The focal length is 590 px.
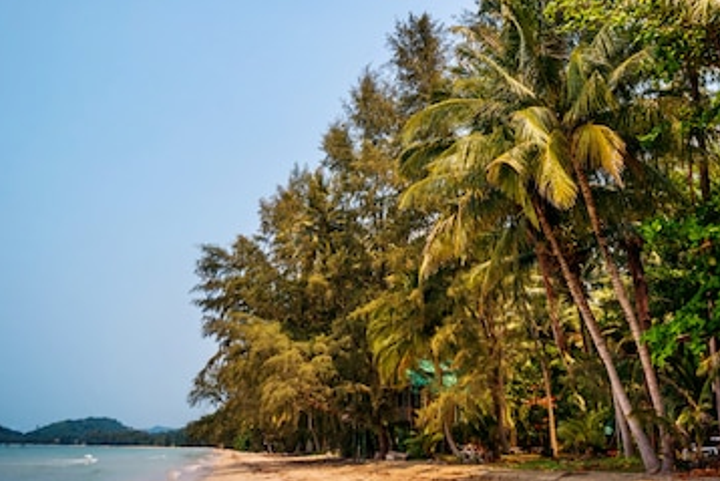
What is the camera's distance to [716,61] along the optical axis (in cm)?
1072

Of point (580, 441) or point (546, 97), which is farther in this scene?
point (580, 441)

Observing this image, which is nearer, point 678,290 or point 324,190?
point 678,290

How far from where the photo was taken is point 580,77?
1176 centimetres

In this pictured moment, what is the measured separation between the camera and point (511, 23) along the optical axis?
13289 millimetres

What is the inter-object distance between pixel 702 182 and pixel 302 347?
18.7m

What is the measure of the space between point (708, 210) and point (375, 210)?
17405 mm

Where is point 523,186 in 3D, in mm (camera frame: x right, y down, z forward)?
(3502, -1164, 12249)

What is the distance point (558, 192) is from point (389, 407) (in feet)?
66.0

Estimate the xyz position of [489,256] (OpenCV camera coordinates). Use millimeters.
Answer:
(3541, 420, 15845)

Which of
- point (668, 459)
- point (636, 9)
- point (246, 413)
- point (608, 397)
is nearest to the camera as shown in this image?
point (636, 9)

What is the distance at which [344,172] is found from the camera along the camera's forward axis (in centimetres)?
2872

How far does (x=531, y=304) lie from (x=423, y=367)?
908 cm

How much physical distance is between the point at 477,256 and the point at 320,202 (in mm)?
12278

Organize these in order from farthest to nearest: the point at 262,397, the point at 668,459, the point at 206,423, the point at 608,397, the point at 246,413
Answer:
the point at 206,423, the point at 246,413, the point at 262,397, the point at 608,397, the point at 668,459

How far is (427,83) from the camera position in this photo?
22030 mm

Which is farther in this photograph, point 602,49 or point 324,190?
point 324,190

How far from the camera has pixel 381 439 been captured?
28.7 m

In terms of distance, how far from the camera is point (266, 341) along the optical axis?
26686 mm

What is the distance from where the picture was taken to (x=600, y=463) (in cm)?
1483

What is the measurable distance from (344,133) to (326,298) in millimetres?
7924

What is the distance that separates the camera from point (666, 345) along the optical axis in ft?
37.1

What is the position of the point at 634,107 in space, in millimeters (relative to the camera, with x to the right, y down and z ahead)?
(5854, -2834, 11792)
